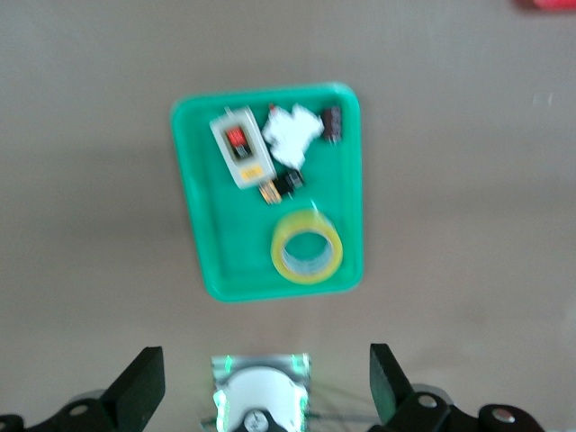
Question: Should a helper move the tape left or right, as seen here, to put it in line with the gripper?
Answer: left

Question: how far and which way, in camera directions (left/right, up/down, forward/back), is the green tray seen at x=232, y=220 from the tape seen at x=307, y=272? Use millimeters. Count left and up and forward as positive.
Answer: (121, 83, -1)

